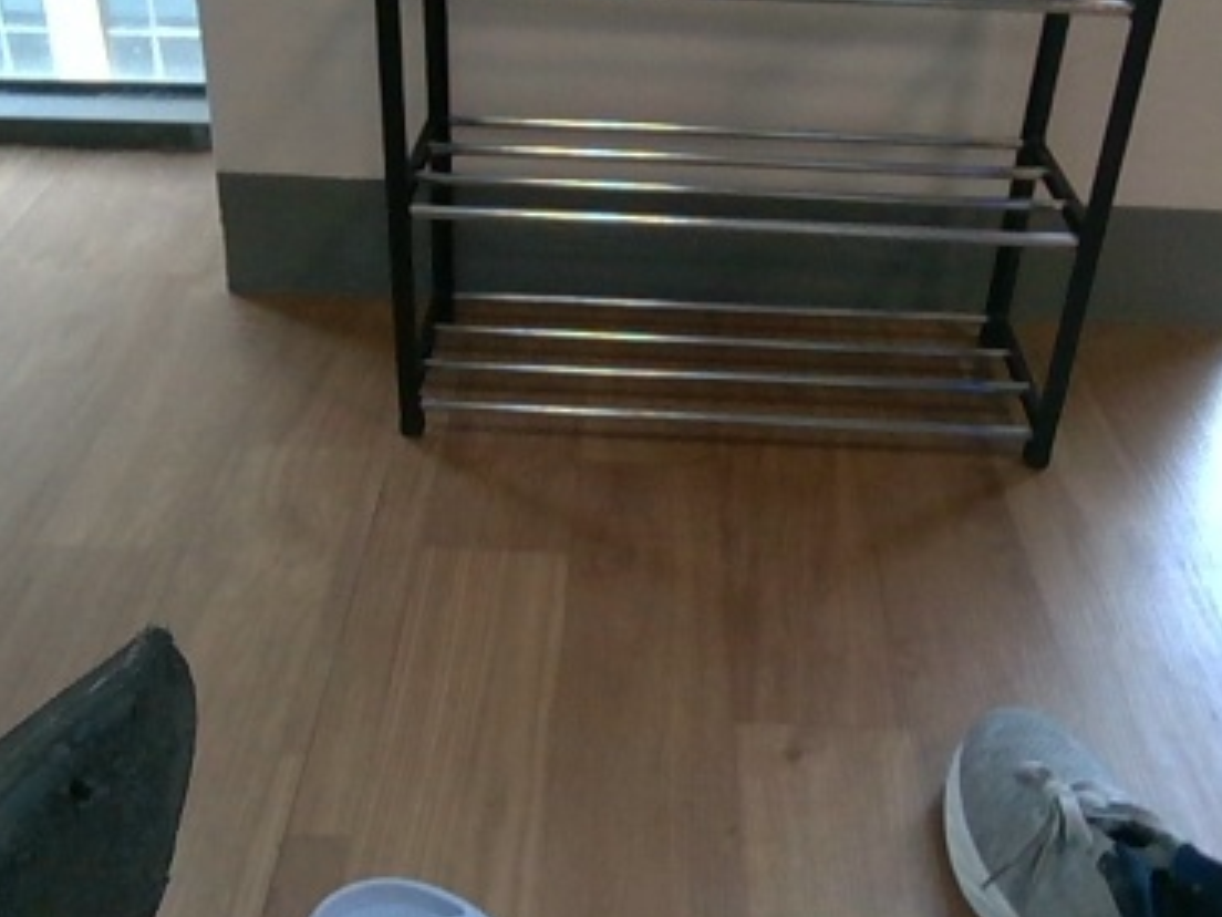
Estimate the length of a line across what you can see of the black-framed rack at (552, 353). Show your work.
Real size: about 51.8 cm
Edge pixels: (376, 23), (1157, 23)
Apparent size = 1157 - 376 = 781 px
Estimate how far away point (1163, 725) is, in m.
0.777
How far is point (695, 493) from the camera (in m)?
0.960
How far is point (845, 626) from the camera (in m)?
0.844
